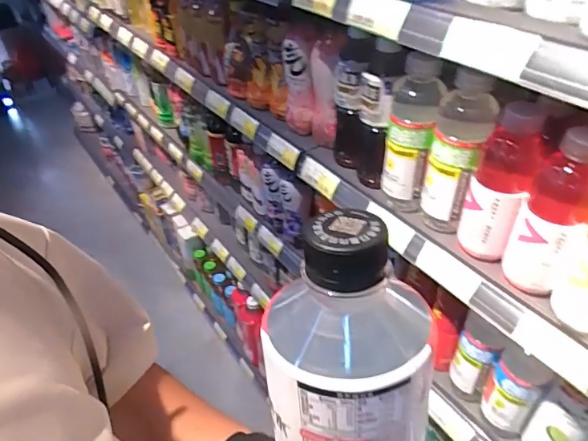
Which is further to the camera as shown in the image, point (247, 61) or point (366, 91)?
point (247, 61)

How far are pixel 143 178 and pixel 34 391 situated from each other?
5.891ft

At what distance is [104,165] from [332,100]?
85.05 inches

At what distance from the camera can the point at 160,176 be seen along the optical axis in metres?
1.74

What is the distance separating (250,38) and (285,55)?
0.11 m

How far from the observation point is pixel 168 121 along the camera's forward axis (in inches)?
56.73

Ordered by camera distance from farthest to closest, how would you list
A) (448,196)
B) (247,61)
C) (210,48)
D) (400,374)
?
1. (210,48)
2. (247,61)
3. (448,196)
4. (400,374)

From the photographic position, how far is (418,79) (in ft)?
1.81

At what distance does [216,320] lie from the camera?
168.4 centimetres

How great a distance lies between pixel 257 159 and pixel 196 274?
0.87 metres

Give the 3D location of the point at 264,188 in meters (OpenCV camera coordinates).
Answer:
(-0.065, -0.069, 1.017)

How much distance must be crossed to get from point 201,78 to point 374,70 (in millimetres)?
529

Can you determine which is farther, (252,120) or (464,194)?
(252,120)

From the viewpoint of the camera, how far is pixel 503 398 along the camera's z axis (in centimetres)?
63.7

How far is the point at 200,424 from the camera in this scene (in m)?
0.38

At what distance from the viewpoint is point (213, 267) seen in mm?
1651

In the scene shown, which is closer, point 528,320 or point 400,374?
point 400,374

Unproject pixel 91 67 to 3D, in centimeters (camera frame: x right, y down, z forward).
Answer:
(-81.4, -61.3, 186.6)

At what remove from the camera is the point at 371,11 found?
52.4 cm

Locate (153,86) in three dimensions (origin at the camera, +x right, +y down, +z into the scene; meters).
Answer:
(-0.426, -0.405, 1.410)

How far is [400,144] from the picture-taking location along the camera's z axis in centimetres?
59.0

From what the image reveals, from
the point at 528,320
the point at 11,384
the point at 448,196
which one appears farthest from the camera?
the point at 448,196

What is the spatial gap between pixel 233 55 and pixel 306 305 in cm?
81.6
